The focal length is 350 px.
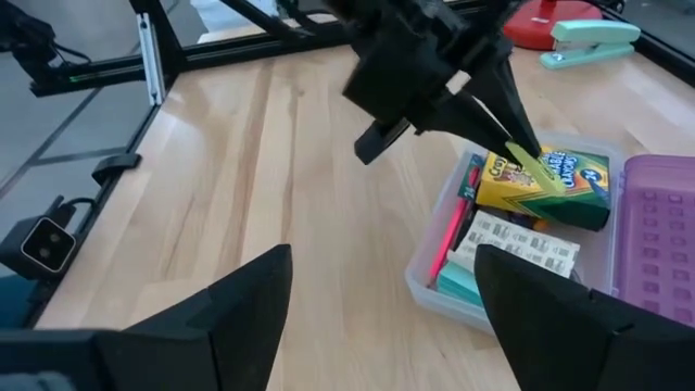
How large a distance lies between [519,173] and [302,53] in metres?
0.47

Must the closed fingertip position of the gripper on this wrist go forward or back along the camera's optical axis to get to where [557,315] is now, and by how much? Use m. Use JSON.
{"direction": "back", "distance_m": 0.039}

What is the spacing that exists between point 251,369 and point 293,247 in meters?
0.26

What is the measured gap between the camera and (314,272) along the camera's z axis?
31.3 cm

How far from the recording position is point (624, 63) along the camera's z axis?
47.6 cm

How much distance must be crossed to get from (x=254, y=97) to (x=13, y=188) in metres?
2.10

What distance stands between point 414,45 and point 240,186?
28.6cm

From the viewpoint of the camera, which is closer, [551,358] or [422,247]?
[551,358]

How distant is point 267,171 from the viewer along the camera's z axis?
41.9 cm

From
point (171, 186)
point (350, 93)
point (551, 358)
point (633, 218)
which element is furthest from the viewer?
point (171, 186)

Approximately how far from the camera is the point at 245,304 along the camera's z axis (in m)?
0.07

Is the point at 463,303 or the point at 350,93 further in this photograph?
the point at 463,303

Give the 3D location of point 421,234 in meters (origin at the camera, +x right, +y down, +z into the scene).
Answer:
(0.068, 0.034, 0.327)

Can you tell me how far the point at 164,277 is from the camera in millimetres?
331

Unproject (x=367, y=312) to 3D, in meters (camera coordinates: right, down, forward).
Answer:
(0.015, 0.091, 0.281)

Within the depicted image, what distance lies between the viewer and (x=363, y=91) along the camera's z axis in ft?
0.62

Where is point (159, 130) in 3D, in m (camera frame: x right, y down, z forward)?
(-0.280, -0.099, 0.516)

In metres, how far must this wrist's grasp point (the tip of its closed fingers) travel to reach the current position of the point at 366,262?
0.21

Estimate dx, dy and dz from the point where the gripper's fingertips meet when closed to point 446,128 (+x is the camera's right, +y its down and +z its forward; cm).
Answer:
(5.7, -6.6, 13.2)

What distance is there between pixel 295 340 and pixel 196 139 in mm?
334

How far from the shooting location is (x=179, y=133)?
0.50 meters

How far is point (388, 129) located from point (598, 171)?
0.19 m

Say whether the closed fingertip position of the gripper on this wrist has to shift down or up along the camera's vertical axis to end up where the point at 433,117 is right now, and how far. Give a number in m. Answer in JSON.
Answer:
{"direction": "up", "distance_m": 0.072}

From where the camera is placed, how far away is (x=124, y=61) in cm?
67.8

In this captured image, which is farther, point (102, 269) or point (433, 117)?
point (102, 269)

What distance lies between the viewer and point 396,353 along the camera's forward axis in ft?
0.84

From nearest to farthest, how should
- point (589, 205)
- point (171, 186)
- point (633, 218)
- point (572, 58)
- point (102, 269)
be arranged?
point (589, 205) < point (633, 218) < point (102, 269) < point (171, 186) < point (572, 58)
